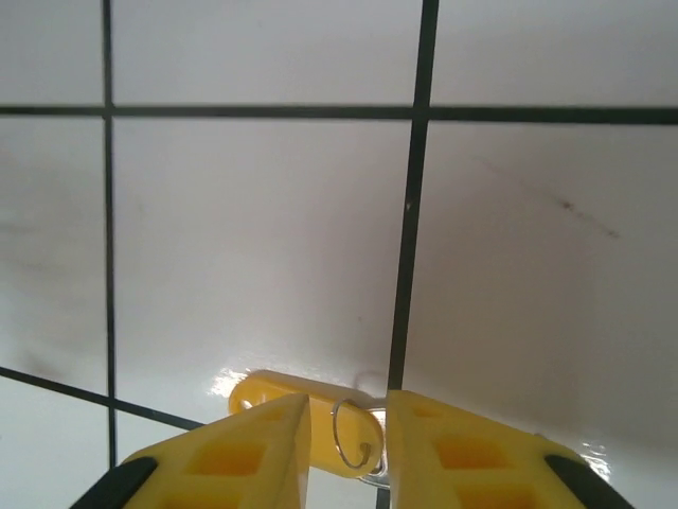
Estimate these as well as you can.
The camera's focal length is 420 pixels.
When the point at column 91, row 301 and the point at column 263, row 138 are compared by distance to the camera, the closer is the point at column 263, row 138.
